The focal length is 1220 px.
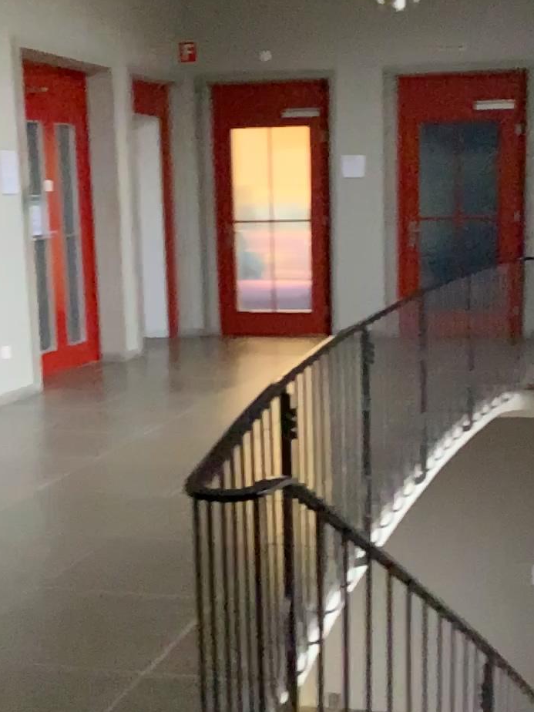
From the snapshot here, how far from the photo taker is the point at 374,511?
4.85 m

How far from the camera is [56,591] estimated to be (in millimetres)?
4366

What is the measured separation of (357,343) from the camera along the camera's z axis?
15.4 feet

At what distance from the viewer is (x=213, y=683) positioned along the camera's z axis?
2433 mm
